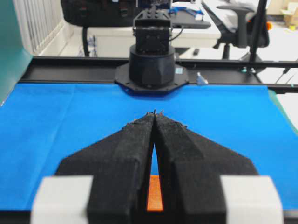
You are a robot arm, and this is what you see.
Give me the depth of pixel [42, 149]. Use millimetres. 587 millimetres.
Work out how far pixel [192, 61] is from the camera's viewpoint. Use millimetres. 953 millimetres.
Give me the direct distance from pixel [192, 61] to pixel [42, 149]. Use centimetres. 56.2 centimetres.
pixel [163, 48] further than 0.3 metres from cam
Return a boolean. True
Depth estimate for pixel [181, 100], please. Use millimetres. 765 millimetres.
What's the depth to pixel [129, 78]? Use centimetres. 81.9 centimetres.
